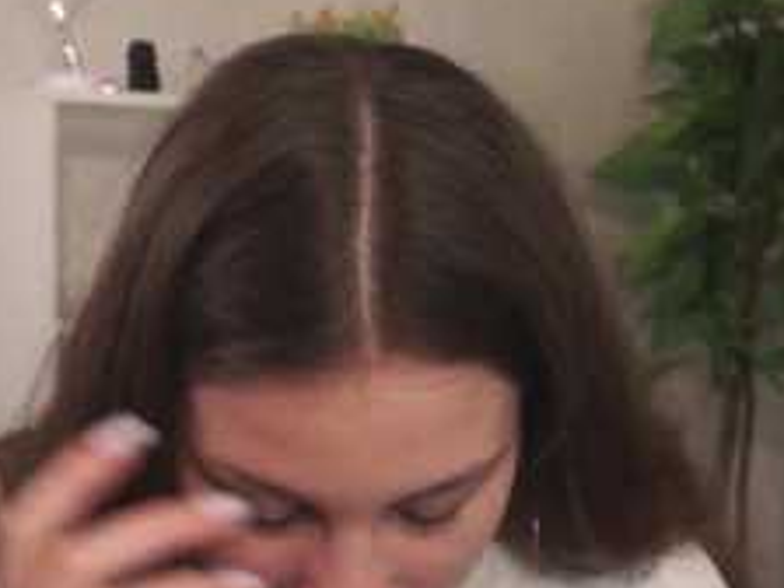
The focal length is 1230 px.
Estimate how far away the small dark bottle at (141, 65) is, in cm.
177.4
